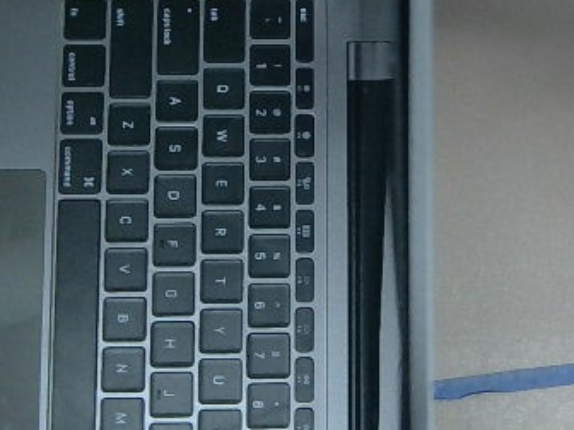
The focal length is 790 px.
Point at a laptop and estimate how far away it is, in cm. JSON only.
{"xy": [125, 190], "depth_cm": 33.3}
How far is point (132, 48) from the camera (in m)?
0.339
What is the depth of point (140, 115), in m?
0.337
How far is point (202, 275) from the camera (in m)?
0.335
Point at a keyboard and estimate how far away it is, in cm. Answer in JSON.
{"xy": [187, 410], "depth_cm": 32.9}
